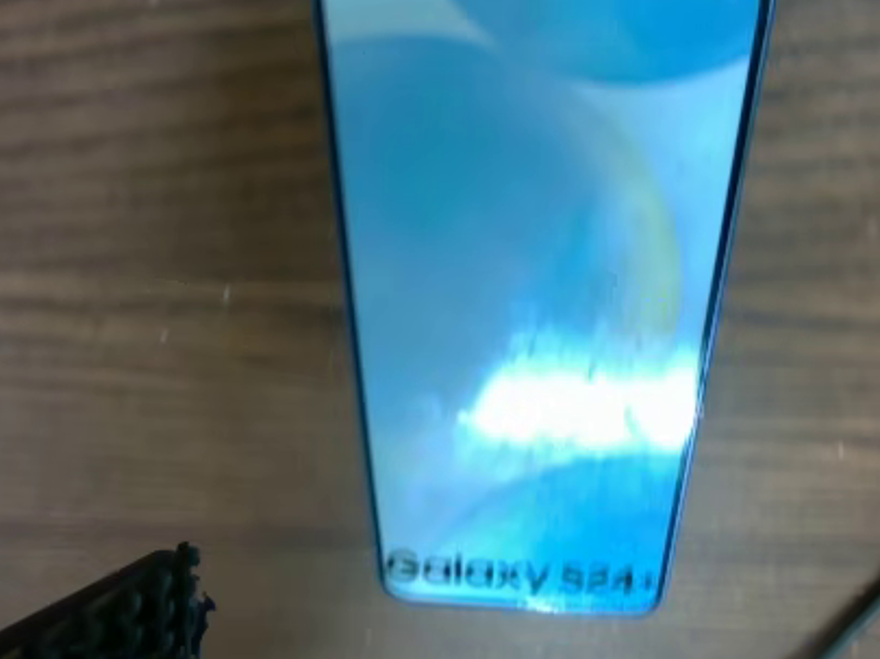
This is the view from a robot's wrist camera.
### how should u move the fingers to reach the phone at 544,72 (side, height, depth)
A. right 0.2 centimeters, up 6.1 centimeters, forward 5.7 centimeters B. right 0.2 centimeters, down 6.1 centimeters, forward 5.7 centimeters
A.

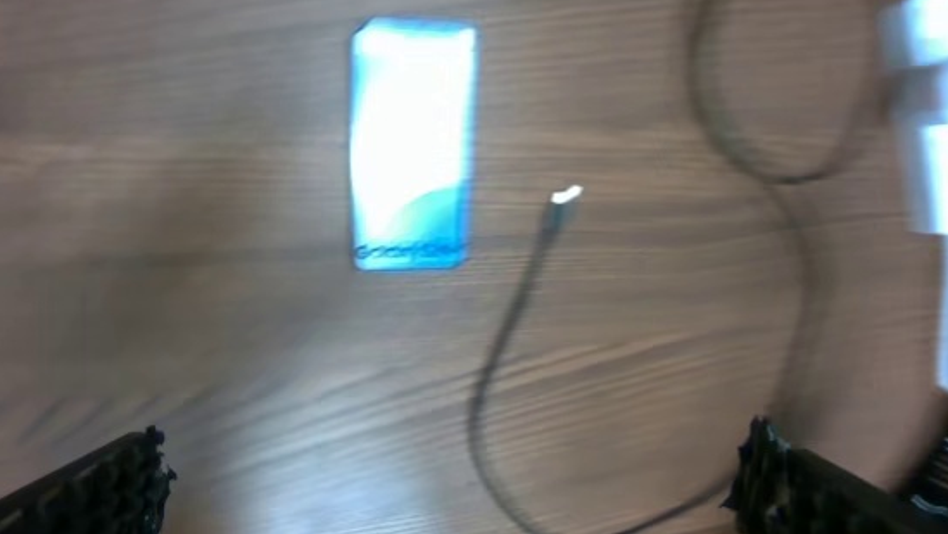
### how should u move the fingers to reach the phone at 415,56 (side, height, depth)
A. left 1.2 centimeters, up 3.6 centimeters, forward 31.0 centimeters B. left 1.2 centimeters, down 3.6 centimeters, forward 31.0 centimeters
A.

